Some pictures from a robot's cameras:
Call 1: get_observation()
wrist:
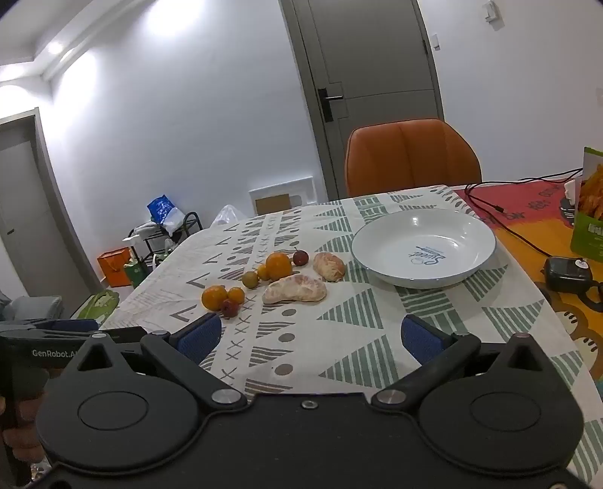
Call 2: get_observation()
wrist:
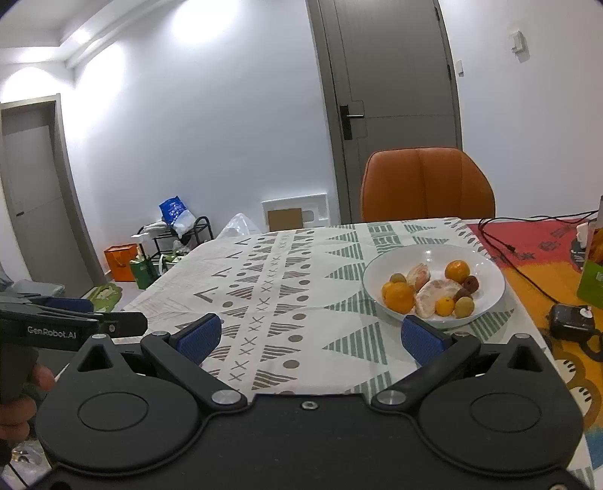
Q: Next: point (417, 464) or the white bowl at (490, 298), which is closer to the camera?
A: point (417, 464)
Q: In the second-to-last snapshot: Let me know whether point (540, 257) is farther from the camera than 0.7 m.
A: no
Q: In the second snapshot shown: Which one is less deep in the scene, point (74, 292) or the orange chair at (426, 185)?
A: the orange chair at (426, 185)
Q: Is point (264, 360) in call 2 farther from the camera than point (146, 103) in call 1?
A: no
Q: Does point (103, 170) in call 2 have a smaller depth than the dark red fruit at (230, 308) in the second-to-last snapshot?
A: no
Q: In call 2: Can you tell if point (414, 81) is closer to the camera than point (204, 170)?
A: yes
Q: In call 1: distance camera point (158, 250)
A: 2.089 m
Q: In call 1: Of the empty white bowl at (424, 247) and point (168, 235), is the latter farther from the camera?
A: yes
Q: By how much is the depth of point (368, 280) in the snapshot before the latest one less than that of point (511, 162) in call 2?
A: 0.658 m
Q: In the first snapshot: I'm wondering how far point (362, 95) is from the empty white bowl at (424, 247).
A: 1.554 m
